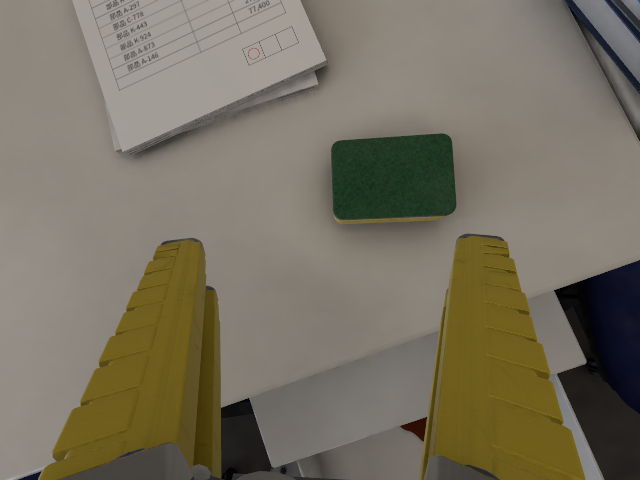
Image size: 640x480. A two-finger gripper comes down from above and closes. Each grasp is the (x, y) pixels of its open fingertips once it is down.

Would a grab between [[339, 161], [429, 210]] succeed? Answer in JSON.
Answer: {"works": false, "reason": "too_narrow"}

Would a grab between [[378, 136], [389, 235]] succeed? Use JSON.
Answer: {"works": true}

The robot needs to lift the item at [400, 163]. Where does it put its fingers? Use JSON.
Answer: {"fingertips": [[376, 136], [391, 236]]}

